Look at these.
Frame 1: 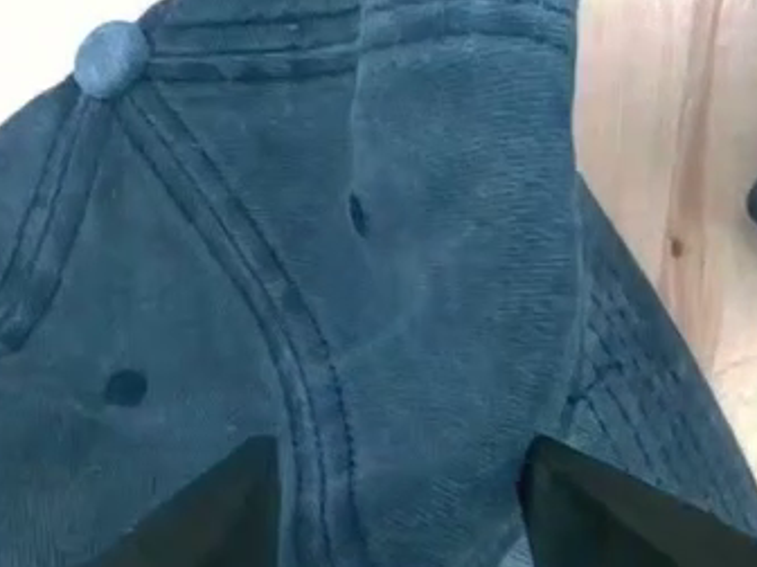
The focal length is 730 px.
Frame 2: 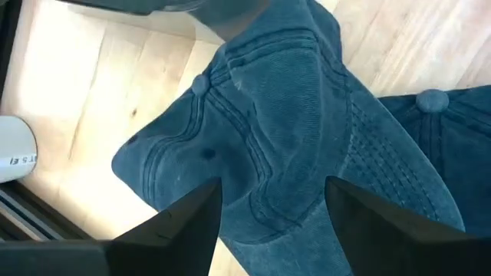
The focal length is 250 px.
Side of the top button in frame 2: right.
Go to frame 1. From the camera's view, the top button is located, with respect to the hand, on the left.
